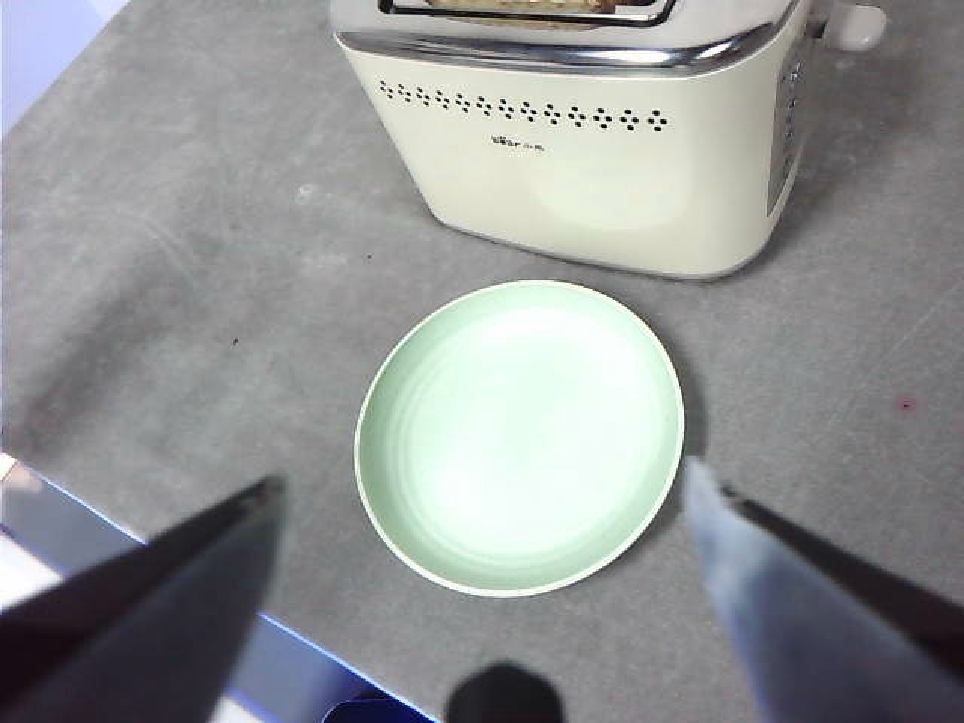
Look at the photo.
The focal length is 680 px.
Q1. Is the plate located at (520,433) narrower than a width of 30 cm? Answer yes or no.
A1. yes

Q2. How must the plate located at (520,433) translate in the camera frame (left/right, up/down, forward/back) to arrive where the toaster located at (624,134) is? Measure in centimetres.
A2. right: 4.8 cm, up: 15.6 cm, back: 8.7 cm

